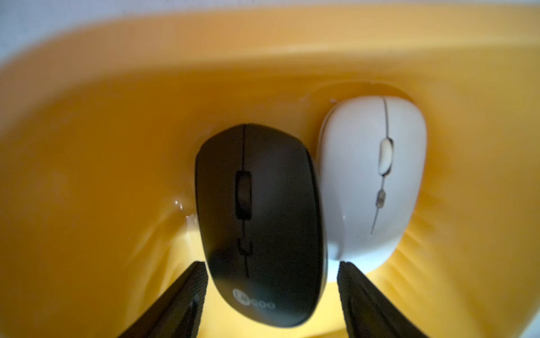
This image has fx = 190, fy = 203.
Question: is the robot's hand on the left or right of the white mouse in this shot?
Answer: left

Question: In reach or out of reach: with a 0.02 m straight-line reach from the fingertips, is the black mice within reach? Reply YES or NO.
Answer: NO

Question: which way does the white mouse move in the image to get to the black mice, up or down?
Answer: down

